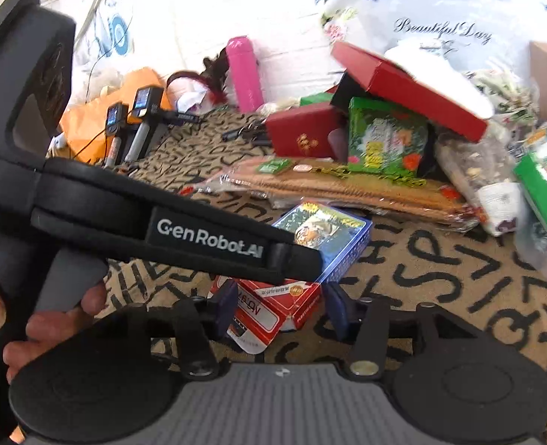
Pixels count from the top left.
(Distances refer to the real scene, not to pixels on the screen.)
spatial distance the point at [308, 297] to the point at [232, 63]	62 centimetres.
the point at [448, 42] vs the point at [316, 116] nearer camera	The point at [316, 116].
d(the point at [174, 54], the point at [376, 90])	93 centimetres.
